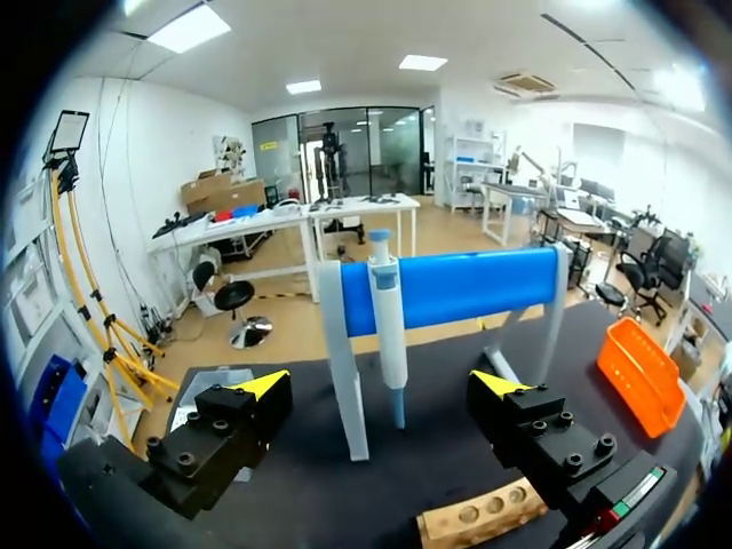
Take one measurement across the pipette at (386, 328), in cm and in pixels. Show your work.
Physical span ~ 2.3 cm
Endpoints: (377, 330), (404, 327)
Span in the image = sqrt((404 - 377)**2 + (330 - 327)**2) = 27 px
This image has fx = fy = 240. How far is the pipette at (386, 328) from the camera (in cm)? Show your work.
Depth = focal length * physical span / span in the image = 240 * 2.3 / 27 = 20.4 cm
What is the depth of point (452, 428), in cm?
32.5
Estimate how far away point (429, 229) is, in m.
3.423
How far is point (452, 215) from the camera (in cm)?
404.6
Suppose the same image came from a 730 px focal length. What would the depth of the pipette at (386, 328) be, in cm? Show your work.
Depth = focal length * physical span / span in the image = 730 * 2.3 / 27 = 62.2 cm
